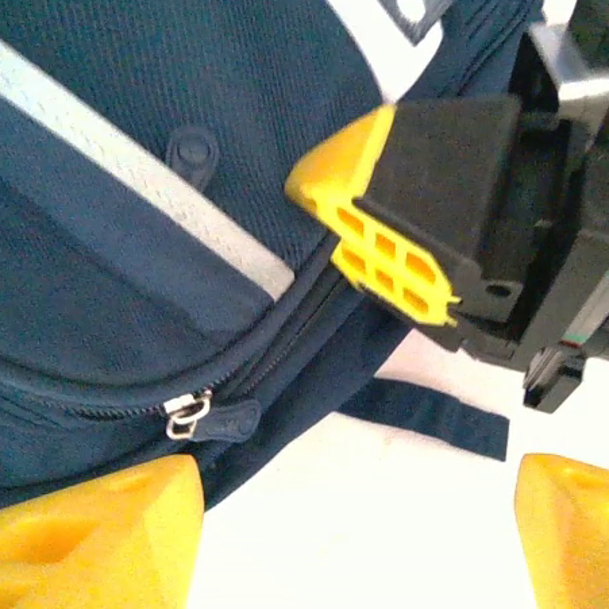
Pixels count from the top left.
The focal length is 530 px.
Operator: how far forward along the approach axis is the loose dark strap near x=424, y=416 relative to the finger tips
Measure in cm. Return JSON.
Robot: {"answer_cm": 15.2}
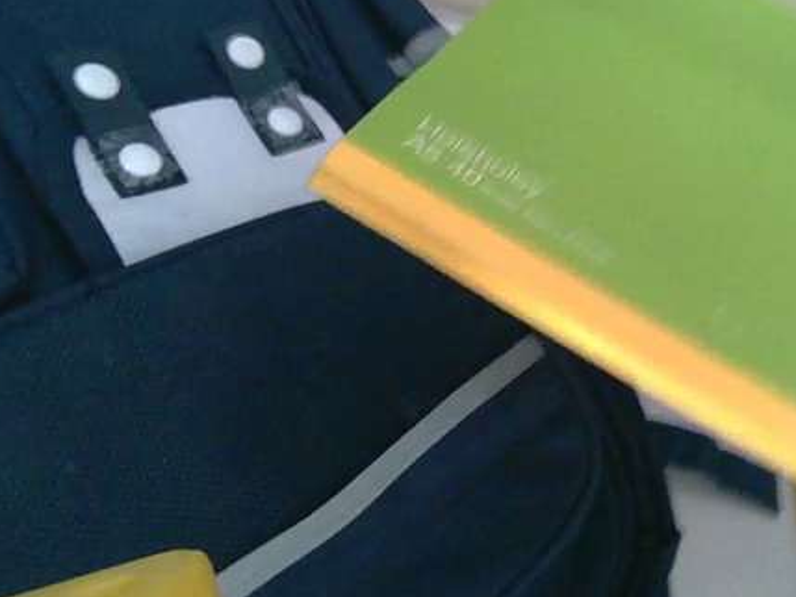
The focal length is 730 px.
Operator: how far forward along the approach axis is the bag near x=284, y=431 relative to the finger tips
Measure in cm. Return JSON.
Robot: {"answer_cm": 11.4}
